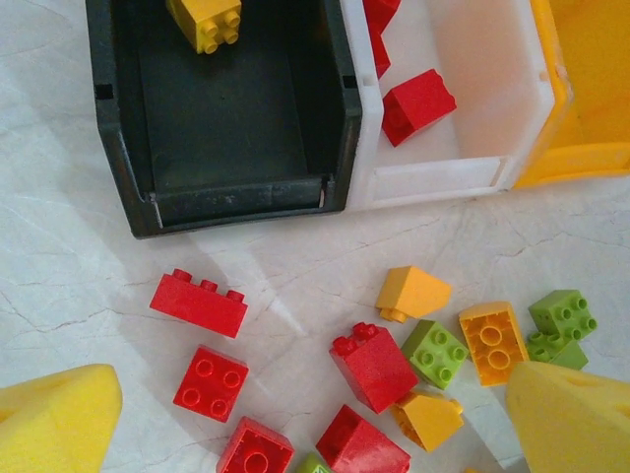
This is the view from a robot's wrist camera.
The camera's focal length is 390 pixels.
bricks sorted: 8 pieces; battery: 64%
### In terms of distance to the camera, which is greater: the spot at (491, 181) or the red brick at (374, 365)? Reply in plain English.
The spot at (491, 181), it's more distant.

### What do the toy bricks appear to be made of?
They appear to be made of plastic.

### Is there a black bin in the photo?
Yes, there is a black bin in the photo.

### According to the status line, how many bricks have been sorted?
8 pieces

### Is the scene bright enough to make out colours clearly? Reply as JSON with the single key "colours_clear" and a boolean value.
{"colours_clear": true}

